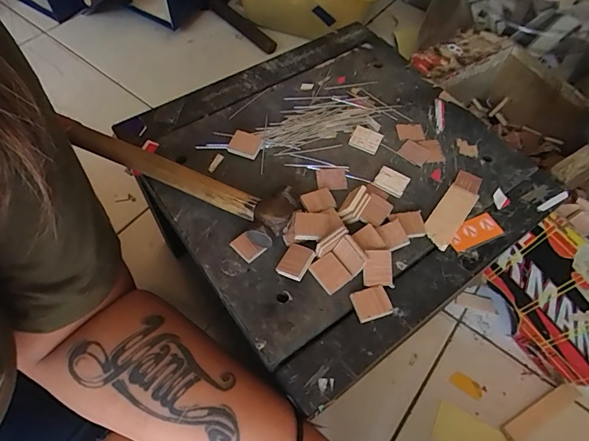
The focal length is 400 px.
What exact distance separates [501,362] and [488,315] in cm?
5.5

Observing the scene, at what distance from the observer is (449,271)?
285mm

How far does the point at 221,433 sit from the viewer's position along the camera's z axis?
23.2cm

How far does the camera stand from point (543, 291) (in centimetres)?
40.6

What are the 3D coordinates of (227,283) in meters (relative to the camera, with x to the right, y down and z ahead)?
(-0.046, 0.043, 0.272)

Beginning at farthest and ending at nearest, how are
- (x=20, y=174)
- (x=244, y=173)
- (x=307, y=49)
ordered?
(x=307, y=49) > (x=244, y=173) > (x=20, y=174)

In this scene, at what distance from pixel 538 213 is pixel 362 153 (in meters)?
0.149

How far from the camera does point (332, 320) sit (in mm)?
263

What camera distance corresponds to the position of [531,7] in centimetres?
49.8

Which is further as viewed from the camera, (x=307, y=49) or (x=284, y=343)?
(x=307, y=49)

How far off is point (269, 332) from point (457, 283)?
5.40 inches

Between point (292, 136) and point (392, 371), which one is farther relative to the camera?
point (392, 371)

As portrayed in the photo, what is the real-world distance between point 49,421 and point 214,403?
129 mm

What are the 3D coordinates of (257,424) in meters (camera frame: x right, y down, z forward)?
(-0.021, 0.119, 0.231)

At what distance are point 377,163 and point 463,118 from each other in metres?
0.109

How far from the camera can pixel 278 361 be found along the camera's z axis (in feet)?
0.812

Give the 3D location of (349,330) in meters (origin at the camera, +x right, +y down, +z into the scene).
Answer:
(0.036, 0.072, 0.260)

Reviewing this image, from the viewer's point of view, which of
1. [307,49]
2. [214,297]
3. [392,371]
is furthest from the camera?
[214,297]

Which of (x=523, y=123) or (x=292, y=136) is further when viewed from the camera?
(x=523, y=123)

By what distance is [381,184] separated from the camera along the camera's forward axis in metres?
0.318

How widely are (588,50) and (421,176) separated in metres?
0.396

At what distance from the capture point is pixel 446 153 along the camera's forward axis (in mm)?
344

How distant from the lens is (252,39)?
70.9 centimetres
